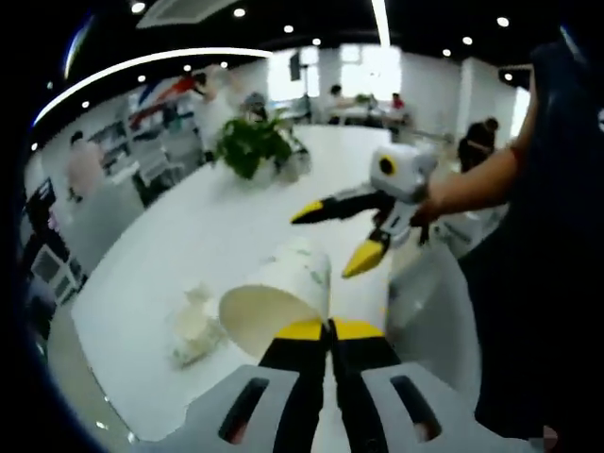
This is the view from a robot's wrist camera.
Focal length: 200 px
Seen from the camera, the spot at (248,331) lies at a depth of 0.102 meters.
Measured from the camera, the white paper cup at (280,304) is 0.093 meters away.
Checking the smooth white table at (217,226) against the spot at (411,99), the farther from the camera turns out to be the spot at (411,99).
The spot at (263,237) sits 0.596 meters from the camera.
